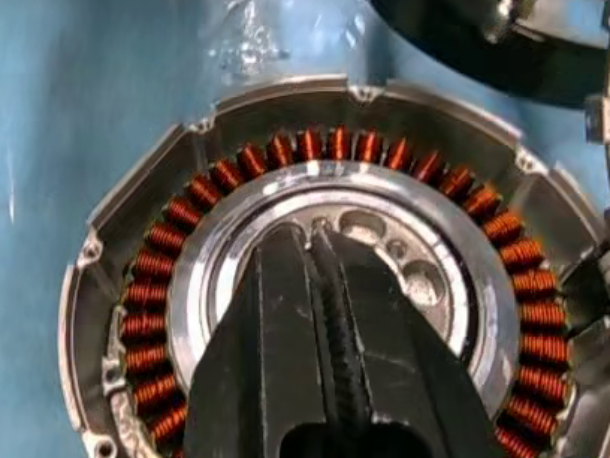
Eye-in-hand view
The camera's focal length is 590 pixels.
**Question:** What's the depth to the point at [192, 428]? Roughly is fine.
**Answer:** 6 cm from the camera.

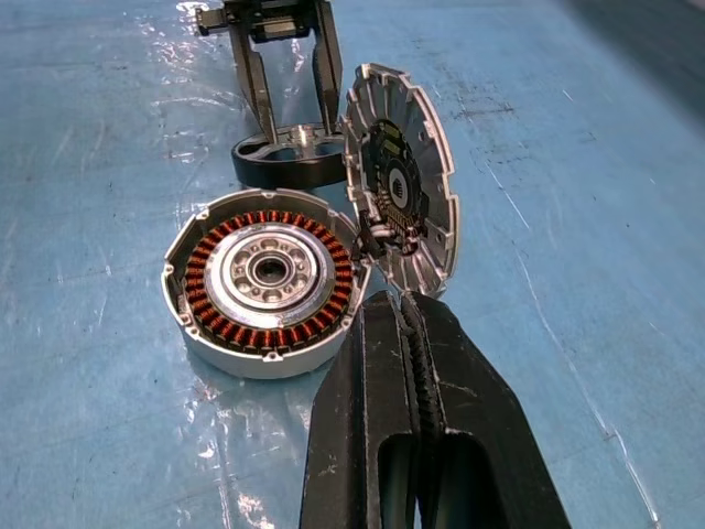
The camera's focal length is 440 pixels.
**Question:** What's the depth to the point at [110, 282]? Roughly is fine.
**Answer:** 22 cm from the camera.

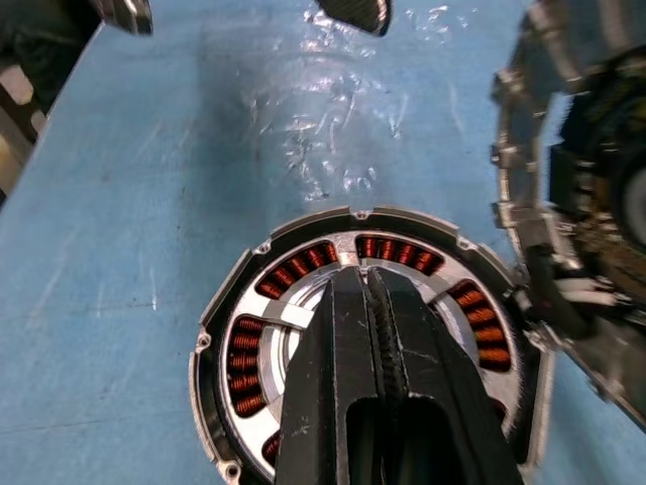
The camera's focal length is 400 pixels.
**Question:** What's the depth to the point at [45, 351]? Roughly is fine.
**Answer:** 15 cm from the camera.

